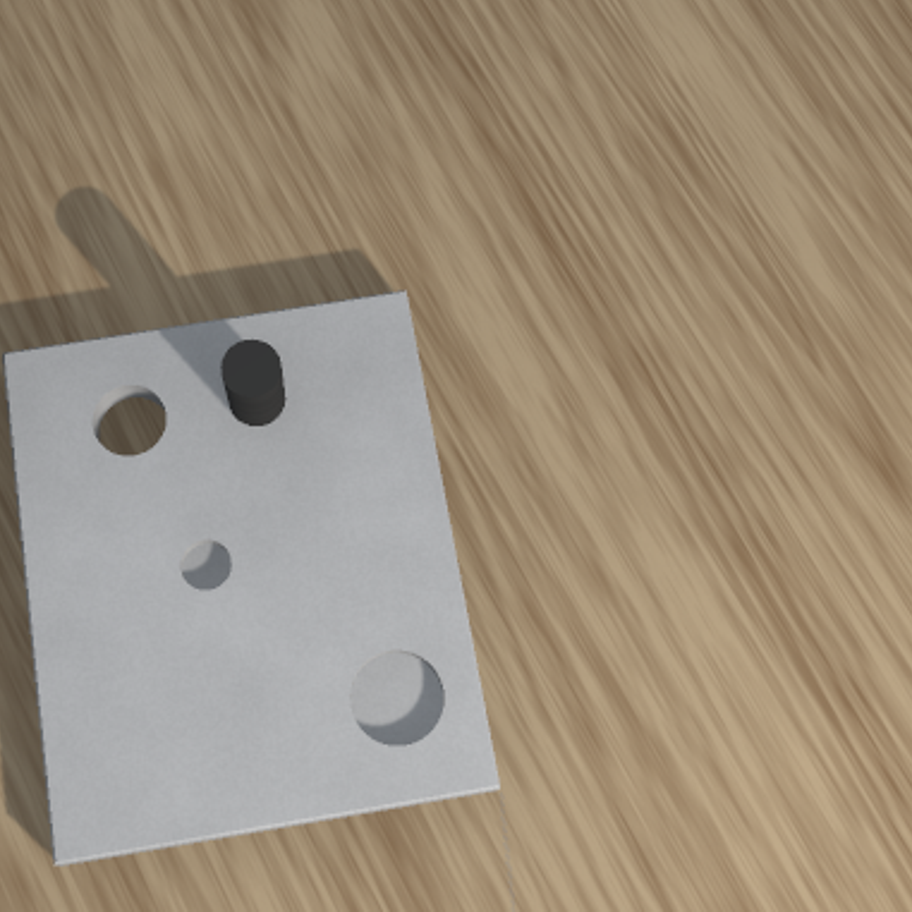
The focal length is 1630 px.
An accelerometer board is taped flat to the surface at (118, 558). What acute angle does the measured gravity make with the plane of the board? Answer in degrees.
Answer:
90
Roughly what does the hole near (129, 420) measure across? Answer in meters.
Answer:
0.014
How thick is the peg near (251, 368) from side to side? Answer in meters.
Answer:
0.011
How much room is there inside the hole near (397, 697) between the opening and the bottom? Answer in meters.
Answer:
0.003
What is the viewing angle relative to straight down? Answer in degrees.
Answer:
15
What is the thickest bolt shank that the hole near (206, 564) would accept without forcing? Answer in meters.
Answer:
0.009
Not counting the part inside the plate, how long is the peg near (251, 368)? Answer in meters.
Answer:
0.019
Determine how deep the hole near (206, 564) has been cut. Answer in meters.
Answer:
0.003
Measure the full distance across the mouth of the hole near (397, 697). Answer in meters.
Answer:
0.017
